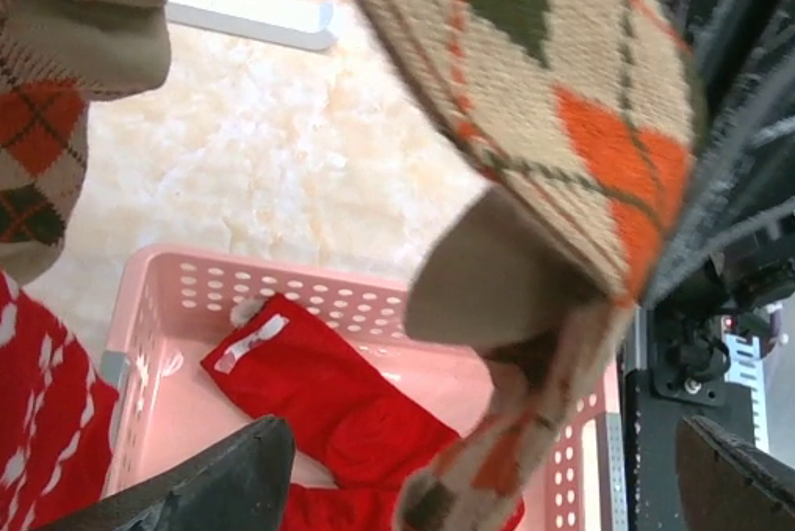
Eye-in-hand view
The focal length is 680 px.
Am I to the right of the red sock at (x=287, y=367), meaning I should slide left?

yes

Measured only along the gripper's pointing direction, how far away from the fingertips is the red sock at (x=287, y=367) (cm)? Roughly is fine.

19cm along the approach axis.

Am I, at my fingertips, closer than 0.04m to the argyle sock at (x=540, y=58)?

no

